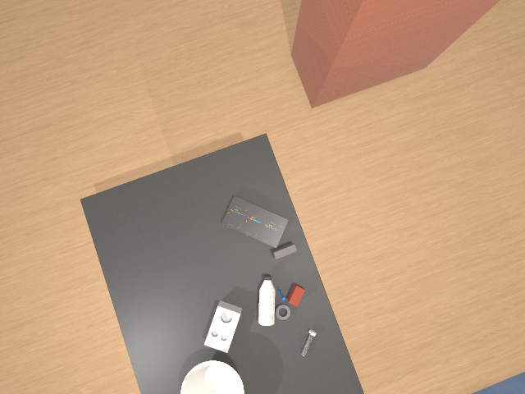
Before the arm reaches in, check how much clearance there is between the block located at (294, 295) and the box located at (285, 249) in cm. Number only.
11.6
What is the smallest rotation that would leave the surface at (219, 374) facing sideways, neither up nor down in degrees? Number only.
90
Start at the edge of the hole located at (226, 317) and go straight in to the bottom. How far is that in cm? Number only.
1.4
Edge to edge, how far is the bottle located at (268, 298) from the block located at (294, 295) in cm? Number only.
4.9
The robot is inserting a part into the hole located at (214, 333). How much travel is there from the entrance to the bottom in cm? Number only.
1.2
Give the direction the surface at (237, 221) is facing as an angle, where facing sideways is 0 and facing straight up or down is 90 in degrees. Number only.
90
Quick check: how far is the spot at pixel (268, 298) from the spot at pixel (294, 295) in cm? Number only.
9.6
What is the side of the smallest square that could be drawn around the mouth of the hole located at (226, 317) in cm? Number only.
4.0
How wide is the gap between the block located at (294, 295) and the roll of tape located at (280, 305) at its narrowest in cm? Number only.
2.0
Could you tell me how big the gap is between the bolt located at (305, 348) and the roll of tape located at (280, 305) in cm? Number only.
9.1
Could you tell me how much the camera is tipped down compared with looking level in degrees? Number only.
85
